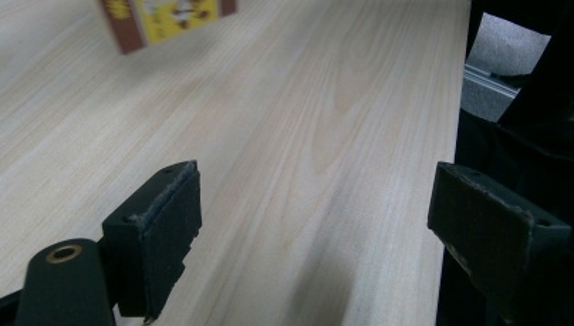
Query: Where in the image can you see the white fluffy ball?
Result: This image doesn't seem to have a white fluffy ball in it.
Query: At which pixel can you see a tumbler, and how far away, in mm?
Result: I don't see a tumbler.
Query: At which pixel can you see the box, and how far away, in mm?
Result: x=164, y=12, 136mm
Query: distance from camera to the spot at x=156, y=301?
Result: Its depth is about 67mm.
